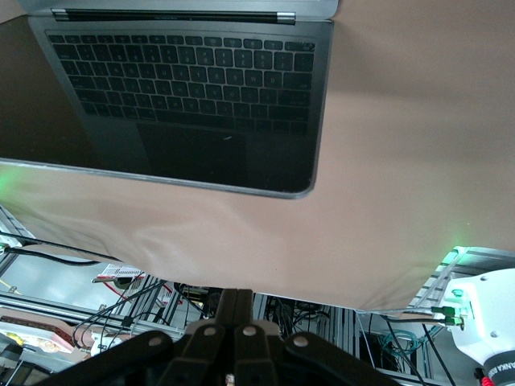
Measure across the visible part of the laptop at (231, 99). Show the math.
Physical size ≈ 15.1 cm
Opposite edges: (69, 99), (323, 99)
Apparent size = 323 - 69 = 254 px
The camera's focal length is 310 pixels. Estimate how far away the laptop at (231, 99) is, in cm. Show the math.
Depth = focal length * physical size / apparent size = 310 * 15.1 / 254 = 18.4 cm
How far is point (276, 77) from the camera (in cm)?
19.3
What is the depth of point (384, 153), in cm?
35.1
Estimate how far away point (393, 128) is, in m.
0.326
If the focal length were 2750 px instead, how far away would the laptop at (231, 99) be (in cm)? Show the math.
Depth = focal length * physical size / apparent size = 2750 * 15.1 / 254 = 163.5 cm
